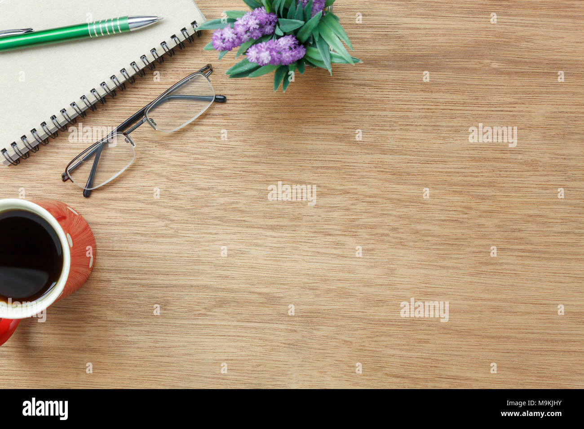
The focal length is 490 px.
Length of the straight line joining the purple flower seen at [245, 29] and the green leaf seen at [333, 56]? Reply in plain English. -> Best guess: 60 mm.
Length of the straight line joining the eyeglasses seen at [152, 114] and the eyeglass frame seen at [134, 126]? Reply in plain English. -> Best guess: 16 mm.
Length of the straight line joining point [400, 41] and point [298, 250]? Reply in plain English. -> Best guess: 170 mm.
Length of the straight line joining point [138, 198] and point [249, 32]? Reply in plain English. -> Best guess: 142 mm.
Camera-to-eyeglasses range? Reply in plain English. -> I'd say 352 mm.
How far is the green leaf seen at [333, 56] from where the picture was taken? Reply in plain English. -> The camera is 324 mm from the green leaf seen at [333, 56].
